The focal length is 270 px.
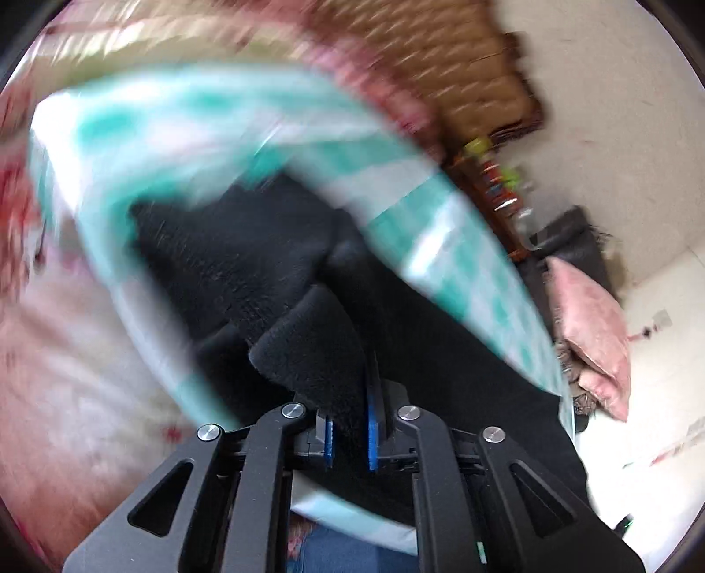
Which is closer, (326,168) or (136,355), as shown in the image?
(136,355)

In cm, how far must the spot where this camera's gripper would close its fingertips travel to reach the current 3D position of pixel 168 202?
14.6

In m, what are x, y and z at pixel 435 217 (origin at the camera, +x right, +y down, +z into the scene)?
(0.134, -0.123, 0.418)

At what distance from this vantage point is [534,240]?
1206mm

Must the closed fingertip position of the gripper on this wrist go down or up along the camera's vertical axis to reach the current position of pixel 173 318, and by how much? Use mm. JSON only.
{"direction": "up", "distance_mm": 21}

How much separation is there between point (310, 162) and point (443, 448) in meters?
0.27

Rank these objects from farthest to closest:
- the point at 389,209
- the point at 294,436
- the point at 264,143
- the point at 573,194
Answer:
the point at 573,194 → the point at 389,209 → the point at 264,143 → the point at 294,436

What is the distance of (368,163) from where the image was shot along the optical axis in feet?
1.13

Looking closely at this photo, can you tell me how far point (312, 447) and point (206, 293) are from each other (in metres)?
0.09

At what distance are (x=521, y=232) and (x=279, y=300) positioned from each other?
4.828 feet

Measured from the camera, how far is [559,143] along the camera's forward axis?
101.1 centimetres

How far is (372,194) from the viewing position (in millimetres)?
309

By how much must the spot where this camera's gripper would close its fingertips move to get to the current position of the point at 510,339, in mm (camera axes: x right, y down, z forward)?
(253, 42, 253)

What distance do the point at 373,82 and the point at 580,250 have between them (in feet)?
4.17

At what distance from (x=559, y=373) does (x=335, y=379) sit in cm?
80.7

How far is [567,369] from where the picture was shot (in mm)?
841

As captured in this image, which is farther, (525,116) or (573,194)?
(573,194)

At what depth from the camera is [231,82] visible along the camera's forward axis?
237mm

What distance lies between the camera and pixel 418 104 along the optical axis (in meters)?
0.99

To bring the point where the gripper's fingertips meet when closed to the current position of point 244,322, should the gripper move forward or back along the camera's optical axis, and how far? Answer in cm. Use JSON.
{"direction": "back", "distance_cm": 2.2}

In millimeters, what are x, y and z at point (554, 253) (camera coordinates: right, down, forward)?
(1053, -202, 1125)

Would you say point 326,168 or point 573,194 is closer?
point 326,168

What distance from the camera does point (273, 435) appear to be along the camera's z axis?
0.07m

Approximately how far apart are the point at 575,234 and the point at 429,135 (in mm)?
944

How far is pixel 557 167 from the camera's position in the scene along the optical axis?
110.1 cm

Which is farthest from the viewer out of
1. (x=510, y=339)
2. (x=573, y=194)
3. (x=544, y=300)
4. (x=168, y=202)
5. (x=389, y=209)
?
(x=573, y=194)

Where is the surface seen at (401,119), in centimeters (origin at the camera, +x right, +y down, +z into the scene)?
(16.3, -59.6, 79.1)
